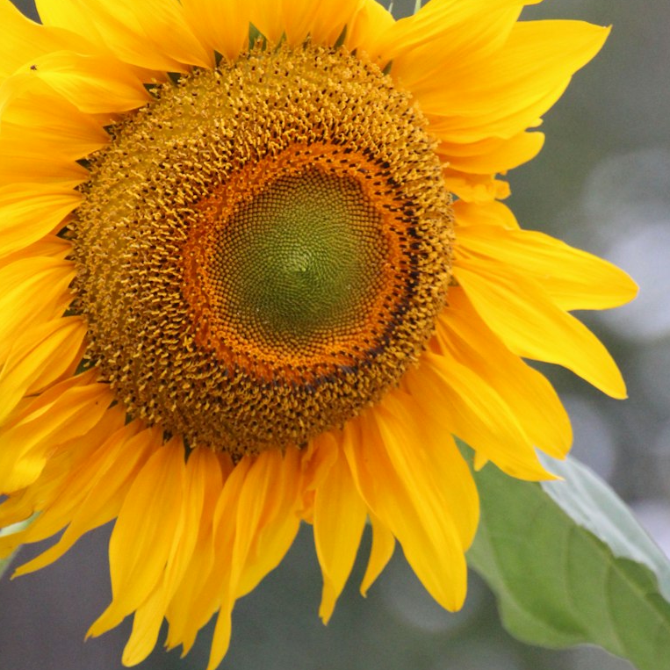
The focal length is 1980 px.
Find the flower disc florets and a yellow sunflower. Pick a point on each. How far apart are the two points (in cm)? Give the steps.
Flower disc florets: pixel (265, 250), depth ≈ 51.6 cm
Yellow sunflower: pixel (242, 246), depth ≈ 51.5 cm
Difference across the image ≈ 0.6 cm
Depth difference = 51.6 - 51.5 = 0.1 cm
Distance = sqrt(difference across the image^2 + depth difference^2) = sqrt(0.6^2 + 0.1^2) = 0.6 cm
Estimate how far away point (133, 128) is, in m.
0.505
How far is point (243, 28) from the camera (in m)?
0.497
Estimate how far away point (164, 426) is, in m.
0.522
